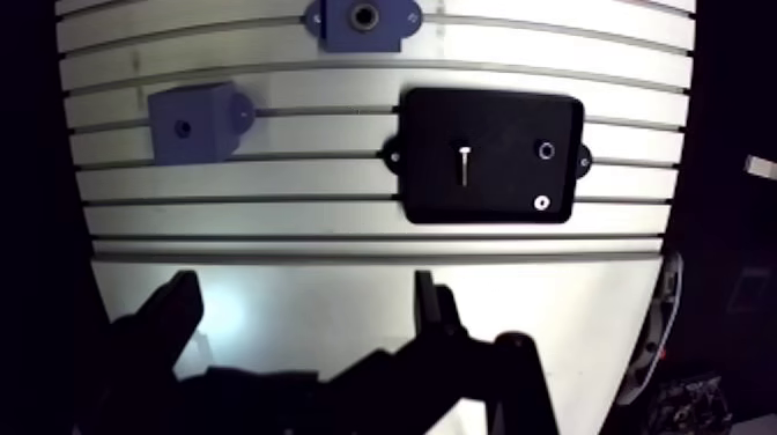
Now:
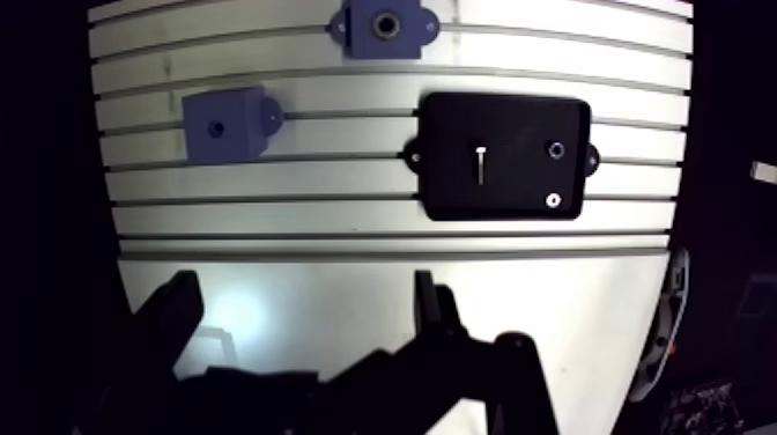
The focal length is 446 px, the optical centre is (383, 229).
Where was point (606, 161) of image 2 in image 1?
[599, 162]
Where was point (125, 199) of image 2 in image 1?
[96, 199]
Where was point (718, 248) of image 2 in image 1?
[710, 241]
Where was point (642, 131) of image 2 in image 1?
[638, 131]
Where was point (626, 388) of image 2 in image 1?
[613, 392]
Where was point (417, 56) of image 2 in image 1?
[398, 49]
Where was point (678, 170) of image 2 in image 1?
[674, 172]
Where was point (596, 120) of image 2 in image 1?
[589, 120]
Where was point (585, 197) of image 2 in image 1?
[576, 199]
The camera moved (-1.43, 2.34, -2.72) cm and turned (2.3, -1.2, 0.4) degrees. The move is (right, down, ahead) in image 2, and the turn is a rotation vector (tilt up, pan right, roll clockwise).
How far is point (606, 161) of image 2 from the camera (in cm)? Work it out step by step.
Match in image 1: (599, 162)
Lens distortion: too large to triangulate
Depth ~ 51.4 cm
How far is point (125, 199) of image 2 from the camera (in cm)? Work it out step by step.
Match in image 1: (96, 199)
Lens distortion: too large to triangulate
Depth ~ 53.3 cm
